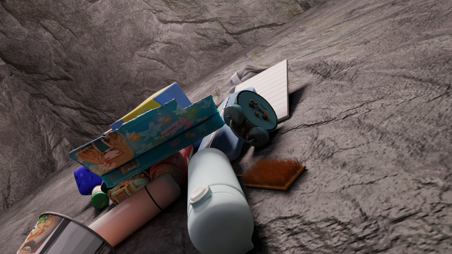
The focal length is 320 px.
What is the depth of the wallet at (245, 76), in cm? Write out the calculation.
Edges: (229, 93), (265, 68)
Actual span ≈ 11.4 cm
Span in pixels = √((265 - 229)² + (93 - 68)²) = 44 px
Depth = focal length · actual span / span in pixels = 320 · 11.4 / 44 = 82.9 cm
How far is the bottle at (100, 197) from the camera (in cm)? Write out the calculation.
Edges: (99, 185), (99, 209)
Actual span ≈ 6.2 cm
Span in pixels = 209 - 185 = 24 px
Depth = focal length · actual span / span in pixels = 320 · 6.2 / 24 = 82.7 cm
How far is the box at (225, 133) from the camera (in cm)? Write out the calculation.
Edges: (253, 87), (229, 160)
Actual span ≈ 15.4 cm
Span in pixels = √((253 - 229)² + (160 - 87)²) = 77 px
Depth = focal length · actual span / span in pixels = 320 · 15.4 / 77 = 64.0 cm
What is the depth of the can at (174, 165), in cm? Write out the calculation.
Edges: (151, 179), (193, 144)
Actual span ≈ 11.0 cm
Span in pixels = √((193 - 151)² + (179 - 144)²) = 55 px
Depth = focal length · actual span / span in pixels = 320 · 11.0 / 55 = 64.0 cm
